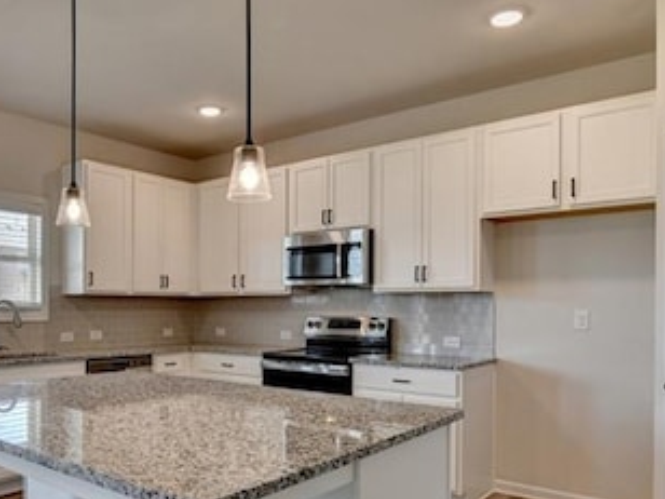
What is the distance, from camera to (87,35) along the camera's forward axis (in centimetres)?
310

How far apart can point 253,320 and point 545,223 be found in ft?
8.17

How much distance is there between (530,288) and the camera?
13.2 ft

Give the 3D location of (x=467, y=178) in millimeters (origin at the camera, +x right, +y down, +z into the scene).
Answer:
(823, -438, 3979)

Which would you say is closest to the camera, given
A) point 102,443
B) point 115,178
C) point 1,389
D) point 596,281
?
point 102,443

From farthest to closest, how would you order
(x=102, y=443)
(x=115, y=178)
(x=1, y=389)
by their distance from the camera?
(x=115, y=178)
(x=1, y=389)
(x=102, y=443)

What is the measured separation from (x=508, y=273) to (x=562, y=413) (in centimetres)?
93

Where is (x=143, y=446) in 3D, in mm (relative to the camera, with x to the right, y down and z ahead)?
(-498, 518, 1479)

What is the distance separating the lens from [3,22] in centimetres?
289

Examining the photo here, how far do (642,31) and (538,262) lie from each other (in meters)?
1.38

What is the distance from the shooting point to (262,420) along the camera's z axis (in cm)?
187

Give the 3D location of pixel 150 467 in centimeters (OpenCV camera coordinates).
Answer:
(-42, 50, 128)

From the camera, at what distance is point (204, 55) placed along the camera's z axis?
3428mm

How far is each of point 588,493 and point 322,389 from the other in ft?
5.58

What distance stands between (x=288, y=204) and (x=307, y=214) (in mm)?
204

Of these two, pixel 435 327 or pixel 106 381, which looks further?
pixel 435 327

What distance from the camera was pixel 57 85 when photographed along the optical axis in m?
3.76

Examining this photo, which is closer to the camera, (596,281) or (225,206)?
(596,281)

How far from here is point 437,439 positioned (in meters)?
2.02

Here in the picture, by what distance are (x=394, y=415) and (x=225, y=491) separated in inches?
37.0

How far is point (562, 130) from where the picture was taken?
3699mm

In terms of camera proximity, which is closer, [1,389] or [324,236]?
[1,389]

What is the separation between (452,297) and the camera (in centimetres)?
428
